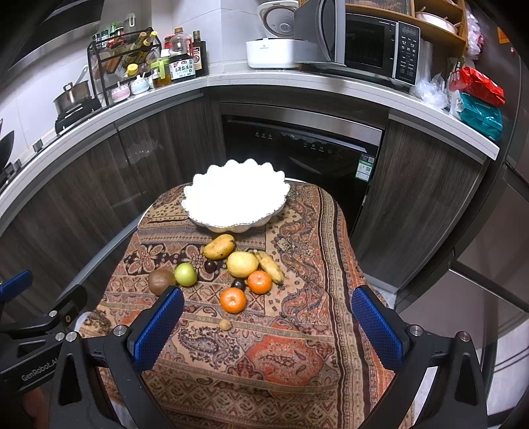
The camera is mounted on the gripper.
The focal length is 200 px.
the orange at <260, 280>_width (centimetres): 4.6
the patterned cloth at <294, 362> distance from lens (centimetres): 28.9
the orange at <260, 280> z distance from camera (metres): 0.375
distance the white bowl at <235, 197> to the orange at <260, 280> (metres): 0.297
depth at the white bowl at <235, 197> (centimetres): 59.1
